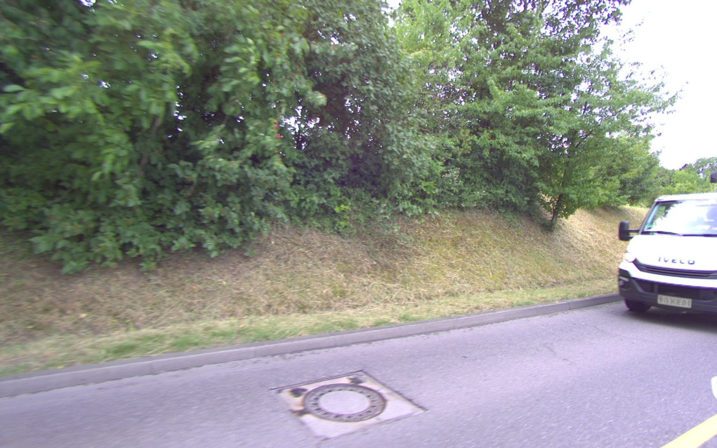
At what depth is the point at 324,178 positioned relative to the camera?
7.90 m

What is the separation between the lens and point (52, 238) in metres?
4.71

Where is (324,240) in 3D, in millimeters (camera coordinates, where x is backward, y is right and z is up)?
(-7671, -675, -307)

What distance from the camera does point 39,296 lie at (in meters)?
4.73

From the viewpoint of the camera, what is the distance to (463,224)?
403 inches

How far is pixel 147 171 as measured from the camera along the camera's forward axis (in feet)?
19.8

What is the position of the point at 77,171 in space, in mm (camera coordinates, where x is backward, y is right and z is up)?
(-4865, -3549, 632)

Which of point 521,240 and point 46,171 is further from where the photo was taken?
point 521,240

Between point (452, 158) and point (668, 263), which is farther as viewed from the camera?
point (452, 158)

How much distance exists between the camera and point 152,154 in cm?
565

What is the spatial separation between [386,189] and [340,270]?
230cm

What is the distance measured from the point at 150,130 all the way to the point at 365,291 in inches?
167

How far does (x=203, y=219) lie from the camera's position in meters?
6.06

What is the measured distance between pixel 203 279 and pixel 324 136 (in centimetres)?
343

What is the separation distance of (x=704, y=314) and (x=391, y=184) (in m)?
6.07

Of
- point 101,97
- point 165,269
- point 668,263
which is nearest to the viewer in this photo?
point 101,97

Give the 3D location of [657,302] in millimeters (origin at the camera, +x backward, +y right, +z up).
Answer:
(-7871, 5992, -1512)

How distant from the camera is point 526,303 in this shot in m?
6.81

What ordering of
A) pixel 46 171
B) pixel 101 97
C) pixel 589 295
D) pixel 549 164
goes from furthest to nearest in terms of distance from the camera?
pixel 549 164, pixel 589 295, pixel 46 171, pixel 101 97

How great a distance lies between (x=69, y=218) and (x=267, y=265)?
285 centimetres

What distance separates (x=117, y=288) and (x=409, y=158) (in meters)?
5.15

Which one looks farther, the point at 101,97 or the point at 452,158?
the point at 452,158

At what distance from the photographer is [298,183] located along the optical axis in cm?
798
